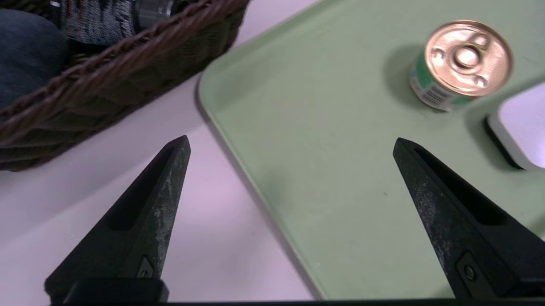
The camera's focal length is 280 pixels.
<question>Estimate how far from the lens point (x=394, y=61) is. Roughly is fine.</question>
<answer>253 mm.</answer>
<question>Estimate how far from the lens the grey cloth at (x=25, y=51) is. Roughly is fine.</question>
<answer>216 mm.</answer>
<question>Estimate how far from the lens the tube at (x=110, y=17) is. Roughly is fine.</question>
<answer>219 mm.</answer>
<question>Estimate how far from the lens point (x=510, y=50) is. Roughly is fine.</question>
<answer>210 mm.</answer>
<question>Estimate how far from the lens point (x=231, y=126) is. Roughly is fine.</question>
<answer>245 mm.</answer>
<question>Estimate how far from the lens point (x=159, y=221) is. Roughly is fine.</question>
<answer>85 mm.</answer>
